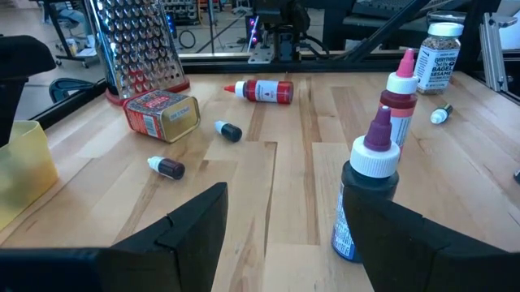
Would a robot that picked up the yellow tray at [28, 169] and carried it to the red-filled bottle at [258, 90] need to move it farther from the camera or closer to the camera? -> farther
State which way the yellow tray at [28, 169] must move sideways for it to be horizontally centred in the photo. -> right
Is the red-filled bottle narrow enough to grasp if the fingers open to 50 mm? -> yes
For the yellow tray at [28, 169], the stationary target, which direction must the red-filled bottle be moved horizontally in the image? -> left
